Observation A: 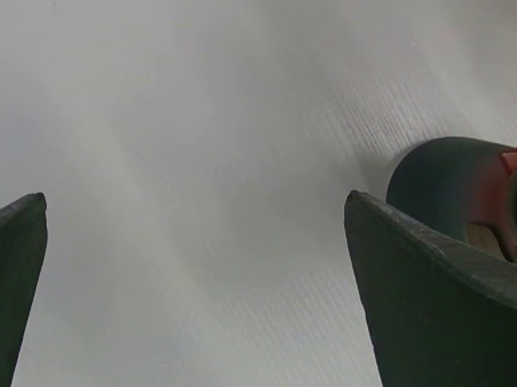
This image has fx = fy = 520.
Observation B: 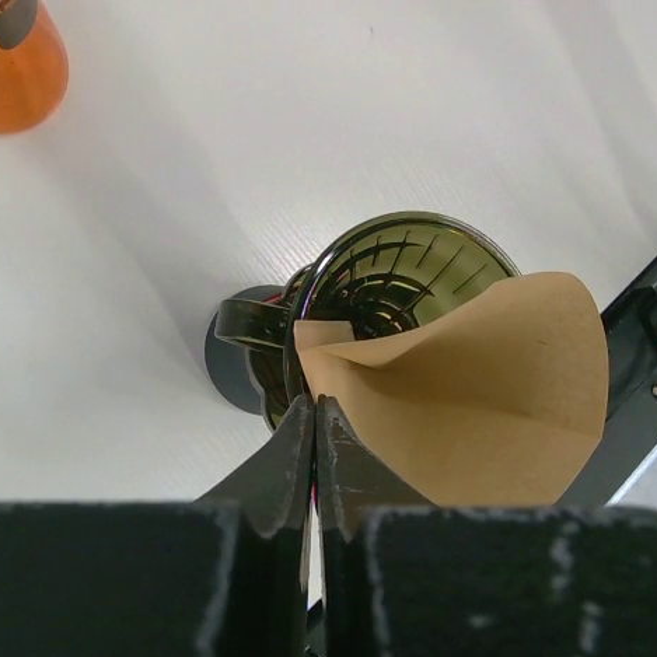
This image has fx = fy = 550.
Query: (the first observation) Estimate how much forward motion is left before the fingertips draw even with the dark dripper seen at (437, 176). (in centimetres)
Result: 9.4 cm
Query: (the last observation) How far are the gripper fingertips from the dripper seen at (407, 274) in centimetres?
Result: 9.5 cm
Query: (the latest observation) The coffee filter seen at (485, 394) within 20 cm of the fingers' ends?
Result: yes
